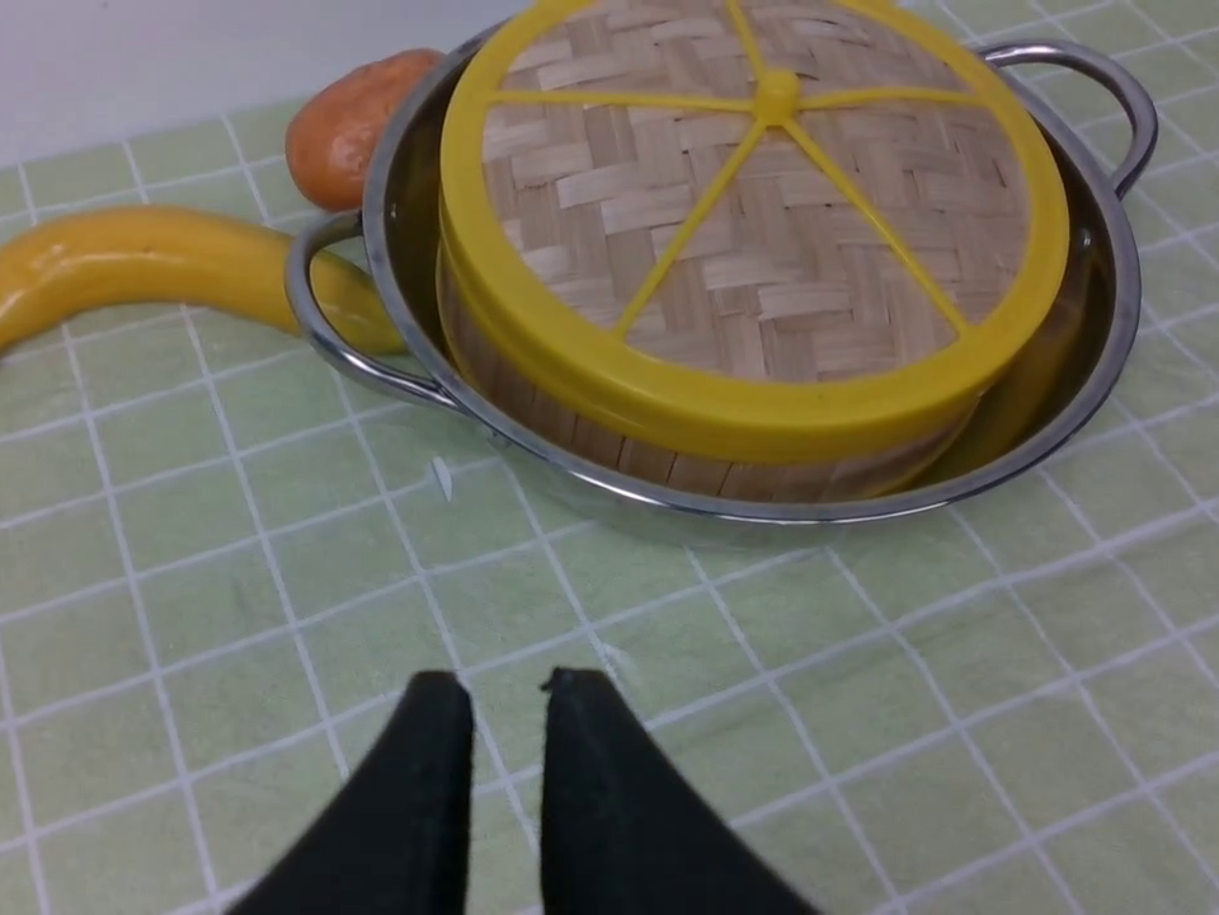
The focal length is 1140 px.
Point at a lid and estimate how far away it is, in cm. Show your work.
Pixel: (756, 214)
Edges: (442, 230), (1068, 230)
Span in pixels = 1068 - 442 = 626 px
Physical span ≈ 20.7 cm
Distance from the camera = focal length × physical span / span in pixels = 1140 × 20.7 / 626 = 37.7 cm
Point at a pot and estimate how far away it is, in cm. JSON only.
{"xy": [1026, 421], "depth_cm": 36.8}
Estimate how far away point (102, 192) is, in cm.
50.3
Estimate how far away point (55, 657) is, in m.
0.378
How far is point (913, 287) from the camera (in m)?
0.361
